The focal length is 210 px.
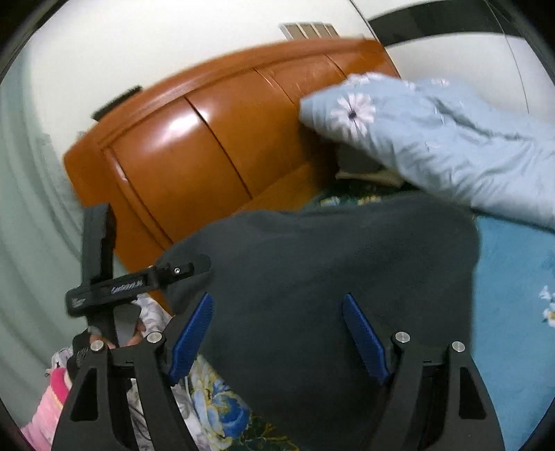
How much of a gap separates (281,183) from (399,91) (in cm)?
47.9

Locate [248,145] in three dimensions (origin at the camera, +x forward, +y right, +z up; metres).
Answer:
(0.527, -0.075, 0.250)

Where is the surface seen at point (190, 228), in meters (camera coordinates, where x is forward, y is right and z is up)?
(0.514, -0.218, 0.027)

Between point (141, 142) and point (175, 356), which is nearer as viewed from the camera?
point (175, 356)

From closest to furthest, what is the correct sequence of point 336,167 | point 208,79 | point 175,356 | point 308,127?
point 175,356 < point 208,79 < point 308,127 < point 336,167

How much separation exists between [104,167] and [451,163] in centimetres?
82.3

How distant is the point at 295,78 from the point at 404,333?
2.451 ft

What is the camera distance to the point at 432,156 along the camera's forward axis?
1.171 feet

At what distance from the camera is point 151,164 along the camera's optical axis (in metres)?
0.434

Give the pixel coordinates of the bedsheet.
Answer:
(513, 277)

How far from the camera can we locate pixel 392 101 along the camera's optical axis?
422 mm

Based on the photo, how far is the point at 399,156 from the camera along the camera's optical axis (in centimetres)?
40.5

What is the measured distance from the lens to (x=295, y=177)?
2.067ft

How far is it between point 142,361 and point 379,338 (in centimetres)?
9.2

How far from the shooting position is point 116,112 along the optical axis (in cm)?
37.7

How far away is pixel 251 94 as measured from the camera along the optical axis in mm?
508

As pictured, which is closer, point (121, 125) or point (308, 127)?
point (121, 125)

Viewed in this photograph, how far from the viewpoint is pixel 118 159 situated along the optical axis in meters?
0.396
